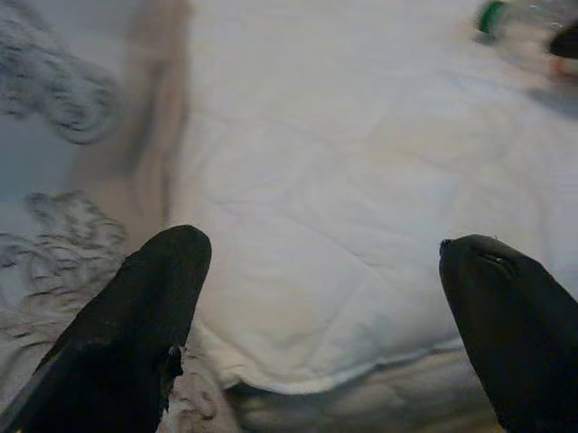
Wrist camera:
If I'm looking through this camera, how far away is the point at 501,87? Reply in plain English. -> 323mm from the camera.
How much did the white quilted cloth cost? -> Can't tell from the photo.
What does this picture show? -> A blurry view past two dark gripper fingers of a white quilted pad on a bed-like surface, with patterned fabric on the left and a clear plastic bottle with a green cap at the top right.
What distance separates the bottle at 528,18 from the camera? Reply in plain English. -> It's about 339mm away.
